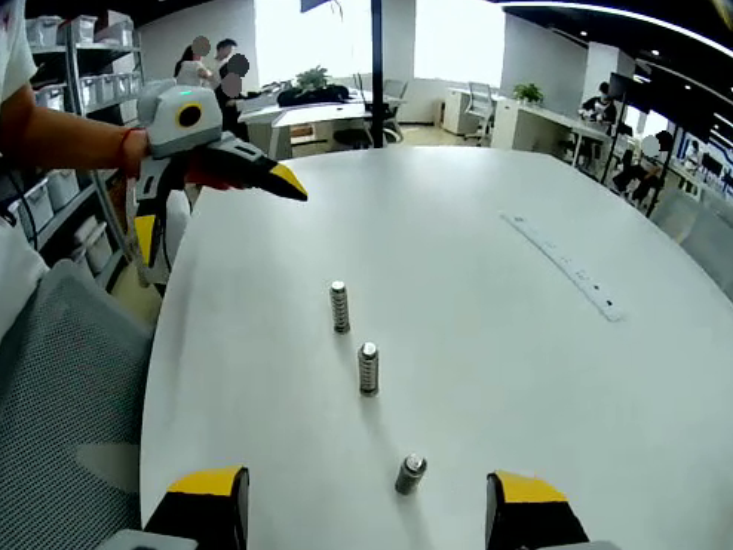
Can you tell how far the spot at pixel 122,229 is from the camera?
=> about 69.0 inches
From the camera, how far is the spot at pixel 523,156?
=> about 36.9 inches
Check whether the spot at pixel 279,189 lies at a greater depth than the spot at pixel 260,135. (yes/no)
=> no
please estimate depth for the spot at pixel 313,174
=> about 27.5 inches
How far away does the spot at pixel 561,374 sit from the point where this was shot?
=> about 10.8 inches
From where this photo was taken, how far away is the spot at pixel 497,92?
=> about 171.9 inches
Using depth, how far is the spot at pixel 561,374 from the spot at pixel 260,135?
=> about 105.2 inches
